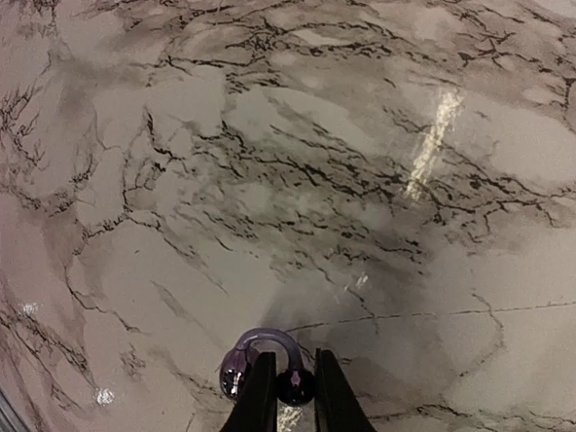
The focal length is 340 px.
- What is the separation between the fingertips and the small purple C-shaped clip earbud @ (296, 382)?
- 0.9 centimetres
